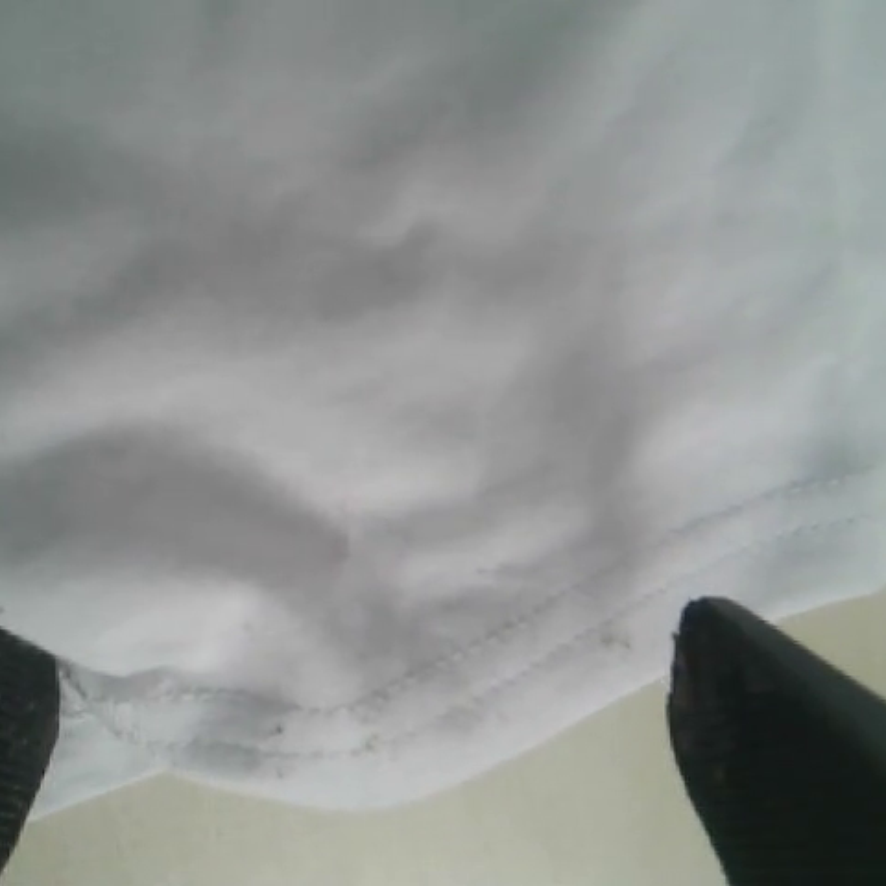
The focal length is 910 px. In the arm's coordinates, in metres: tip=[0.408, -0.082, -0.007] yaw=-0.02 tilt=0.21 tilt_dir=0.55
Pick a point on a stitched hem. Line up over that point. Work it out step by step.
Stitched hem: at (515, 646)
Where the gripper would land: (346, 616)
Offset right in the image ≈ 0.025 m
Offset up in the image ≈ -0.006 m
Image right, in the arm's axes = (cos(yaw), sin(yaw)) = (cos(-0.02), sin(-0.02)) = (1.000, -0.020)
Image up, in the arm's axes = (-sin(yaw), cos(yaw)) = (0.020, 1.000)
Move = offset right * image right + offset up * image up = 0.025 * (1.000, -0.020) + (-0.006) * (0.020, 1.000) = (0.025, -0.007) m
Goal = tip + move = (0.408, -0.082) + (0.025, -0.007) = (0.433, -0.089) m
Length of the move = sqrt(0.025^2 + (-0.007)^2) = 0.026 m
Lined up already (within 0.02 m)? 0.026 >= 0.02, so no
